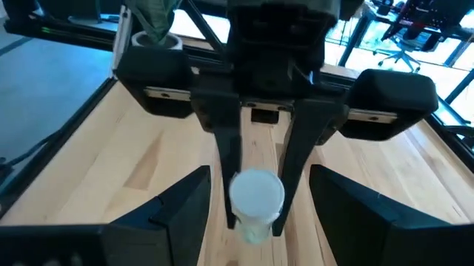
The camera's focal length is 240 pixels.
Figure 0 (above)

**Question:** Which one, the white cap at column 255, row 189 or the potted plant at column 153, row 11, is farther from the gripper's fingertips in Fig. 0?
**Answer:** The potted plant

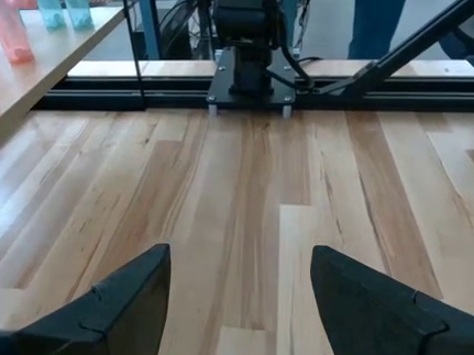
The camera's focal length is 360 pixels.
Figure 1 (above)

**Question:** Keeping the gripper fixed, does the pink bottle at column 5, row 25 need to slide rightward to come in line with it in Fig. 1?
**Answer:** Yes

